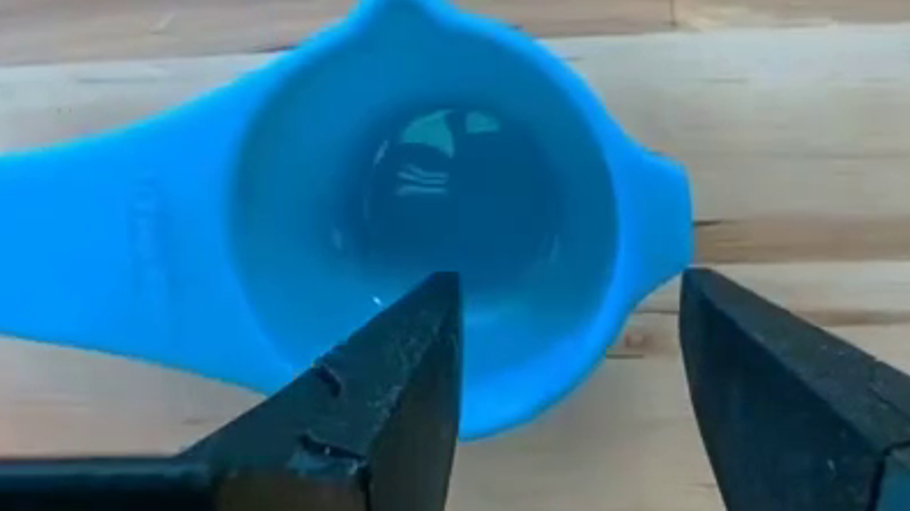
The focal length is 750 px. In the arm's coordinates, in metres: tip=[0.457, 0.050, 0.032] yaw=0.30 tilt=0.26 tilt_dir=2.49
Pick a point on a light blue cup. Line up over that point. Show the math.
Light blue cup: pixel (196, 240)
Where the gripper would land: (584, 291)
Offset right in the image: about -0.060 m
Offset up in the image: about 0.007 m
Image right, in the arm's axes = (cos(yaw), sin(yaw)) = (cos(0.30), sin(0.30)) = (0.955, 0.296)
Image up, in the arm's axes = (-sin(yaw), cos(yaw)) = (-0.296, 0.955)
Move = offset right * image right + offset up * image up = -0.060 * (0.955, 0.296) + 0.007 * (-0.296, 0.955) = (-0.059, -0.011) m
Target = tip + move = (0.457, 0.050) + (-0.059, -0.011) = (0.398, 0.039) m
Distance to move = sqrt((-0.059)^2 + (-0.011)^2) = 0.060 m
Lined up before moving (within 0.02 m)? 0.060 >= 0.02, so no
